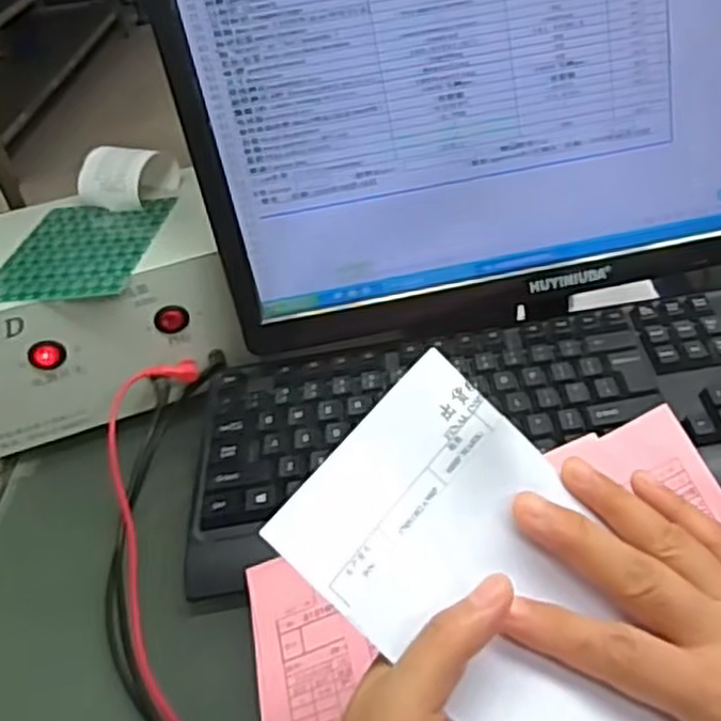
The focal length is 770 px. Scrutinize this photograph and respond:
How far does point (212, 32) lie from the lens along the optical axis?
1.405 ft

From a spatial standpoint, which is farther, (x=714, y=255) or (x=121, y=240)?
(x=121, y=240)

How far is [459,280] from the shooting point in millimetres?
512

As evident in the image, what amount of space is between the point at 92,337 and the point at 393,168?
23.1 cm

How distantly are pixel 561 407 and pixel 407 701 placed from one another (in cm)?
25.4

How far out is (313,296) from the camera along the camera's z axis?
0.511m

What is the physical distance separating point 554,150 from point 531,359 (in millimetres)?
139

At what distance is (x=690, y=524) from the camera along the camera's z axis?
314 millimetres

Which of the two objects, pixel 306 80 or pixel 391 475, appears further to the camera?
pixel 306 80

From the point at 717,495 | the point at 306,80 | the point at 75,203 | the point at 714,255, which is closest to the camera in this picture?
the point at 717,495

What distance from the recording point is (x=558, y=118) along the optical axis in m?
0.454

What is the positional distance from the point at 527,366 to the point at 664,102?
7.52 inches

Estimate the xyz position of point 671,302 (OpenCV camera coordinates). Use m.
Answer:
(0.217, -0.040, 0.517)

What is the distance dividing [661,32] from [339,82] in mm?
197

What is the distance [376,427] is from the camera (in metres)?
0.310

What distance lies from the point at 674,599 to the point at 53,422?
1.419 feet

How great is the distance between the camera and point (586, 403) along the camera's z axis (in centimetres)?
47.5

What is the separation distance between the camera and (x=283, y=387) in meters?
0.532

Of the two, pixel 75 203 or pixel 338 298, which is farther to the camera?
pixel 75 203

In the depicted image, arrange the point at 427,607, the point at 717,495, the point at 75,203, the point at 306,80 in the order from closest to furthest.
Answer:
the point at 427,607, the point at 717,495, the point at 306,80, the point at 75,203

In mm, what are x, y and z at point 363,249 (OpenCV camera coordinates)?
(3, -78, 530)

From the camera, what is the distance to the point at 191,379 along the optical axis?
568mm

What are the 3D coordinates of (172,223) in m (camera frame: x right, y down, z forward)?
(-0.134, -0.100, 0.564)
